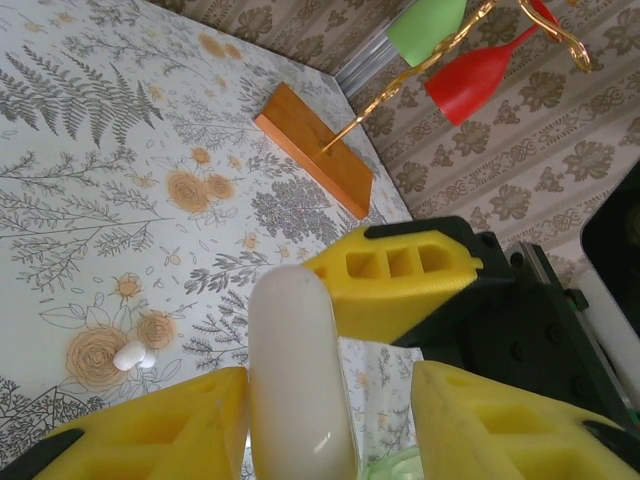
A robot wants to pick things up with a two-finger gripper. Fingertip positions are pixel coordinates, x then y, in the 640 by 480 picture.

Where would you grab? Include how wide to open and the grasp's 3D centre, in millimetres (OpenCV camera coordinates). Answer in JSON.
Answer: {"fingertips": [[130, 329], [136, 386]], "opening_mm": 39, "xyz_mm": [-130, 79, 264]}

